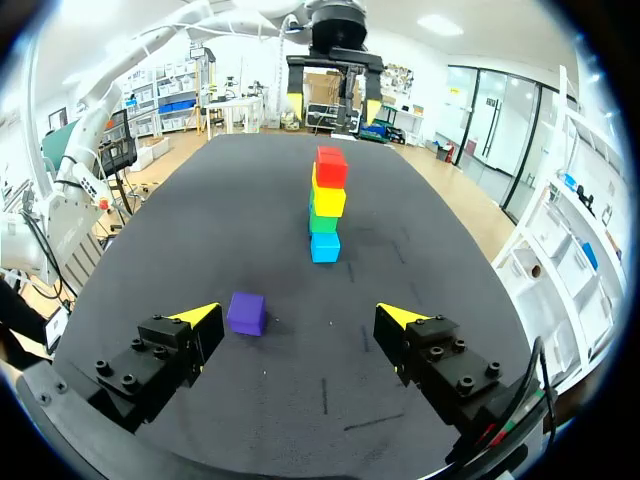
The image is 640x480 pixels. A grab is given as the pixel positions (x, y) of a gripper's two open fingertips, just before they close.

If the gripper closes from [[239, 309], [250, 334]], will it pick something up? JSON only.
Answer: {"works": false, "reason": "too_narrow"}

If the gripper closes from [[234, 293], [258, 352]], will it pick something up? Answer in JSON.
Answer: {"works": true}

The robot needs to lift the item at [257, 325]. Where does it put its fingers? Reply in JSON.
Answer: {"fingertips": [[224, 314], [276, 324]]}

